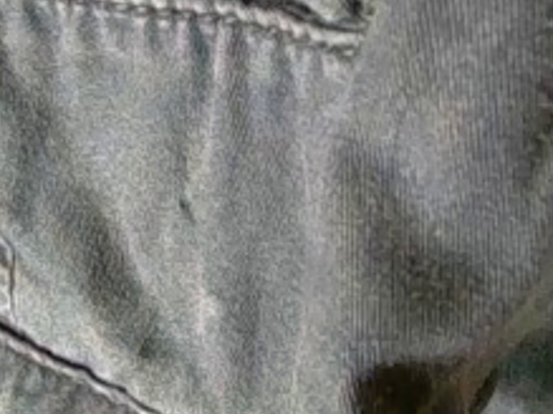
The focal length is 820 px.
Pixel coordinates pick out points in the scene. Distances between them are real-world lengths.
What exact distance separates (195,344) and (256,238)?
0.03 meters

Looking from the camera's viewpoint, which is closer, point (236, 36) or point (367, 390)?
point (367, 390)

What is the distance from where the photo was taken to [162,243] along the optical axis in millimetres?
148

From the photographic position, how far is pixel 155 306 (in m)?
0.16

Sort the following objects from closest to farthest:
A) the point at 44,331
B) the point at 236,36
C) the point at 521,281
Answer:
the point at 521,281
the point at 236,36
the point at 44,331

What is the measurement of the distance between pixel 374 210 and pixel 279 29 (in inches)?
1.42

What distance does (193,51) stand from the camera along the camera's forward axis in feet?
0.43

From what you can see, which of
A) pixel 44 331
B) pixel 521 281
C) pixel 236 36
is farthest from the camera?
pixel 44 331

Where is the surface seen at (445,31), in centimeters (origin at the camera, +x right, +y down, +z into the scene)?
(1.9, -2.0, 9.1)

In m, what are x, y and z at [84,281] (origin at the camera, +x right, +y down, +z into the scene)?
(-0.037, 0.015, 0.164)

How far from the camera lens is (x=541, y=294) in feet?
0.31

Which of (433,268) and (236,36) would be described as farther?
(236,36)

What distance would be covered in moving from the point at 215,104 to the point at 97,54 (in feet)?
0.08

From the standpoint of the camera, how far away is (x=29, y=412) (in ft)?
0.62

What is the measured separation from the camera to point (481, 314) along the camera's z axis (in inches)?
3.75

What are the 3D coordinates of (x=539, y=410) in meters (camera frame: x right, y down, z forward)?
(0.039, 0.030, 0.116)

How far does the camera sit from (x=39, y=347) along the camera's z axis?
186 millimetres

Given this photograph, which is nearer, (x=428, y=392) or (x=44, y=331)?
(x=428, y=392)

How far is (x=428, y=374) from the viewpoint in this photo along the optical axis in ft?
0.32

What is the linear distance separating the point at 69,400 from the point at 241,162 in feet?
0.28

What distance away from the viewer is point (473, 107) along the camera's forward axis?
9.0cm

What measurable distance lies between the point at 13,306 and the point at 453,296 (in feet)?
0.40

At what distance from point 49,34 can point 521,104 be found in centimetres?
9.0
